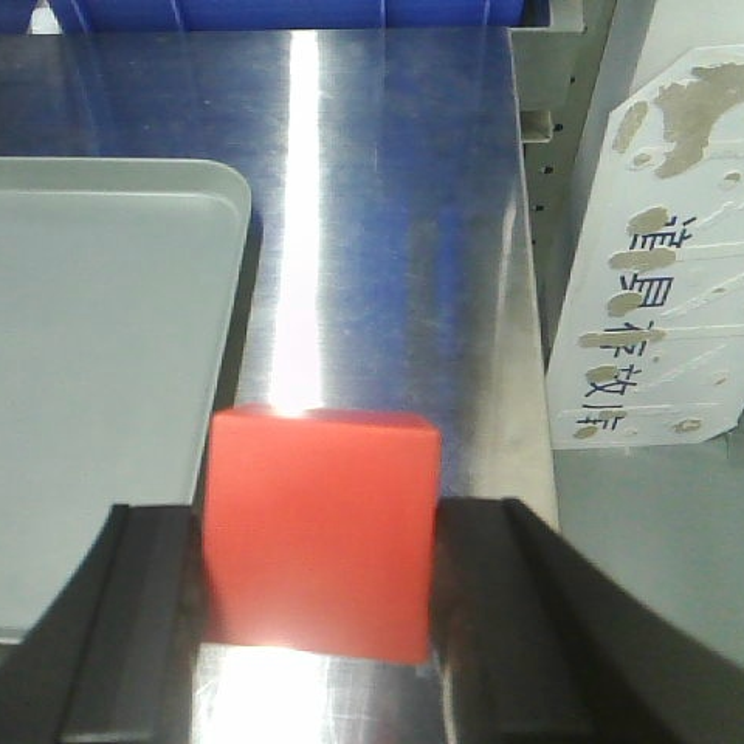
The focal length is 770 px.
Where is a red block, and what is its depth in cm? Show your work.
Location: (318, 535)
Endpoints: (311, 652), (327, 412)
Apparent size = √((327 - 311)² + (652 - 412)²) = 241 px
True size ≈ 3.3 cm
Depth = focal length × true size / apparent size = 770 × 3.3 / 241 = 10.5 cm
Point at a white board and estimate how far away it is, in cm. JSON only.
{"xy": [687, 250], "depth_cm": 84.7}
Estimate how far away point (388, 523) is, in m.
0.104
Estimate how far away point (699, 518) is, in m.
1.062
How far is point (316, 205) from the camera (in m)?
0.403
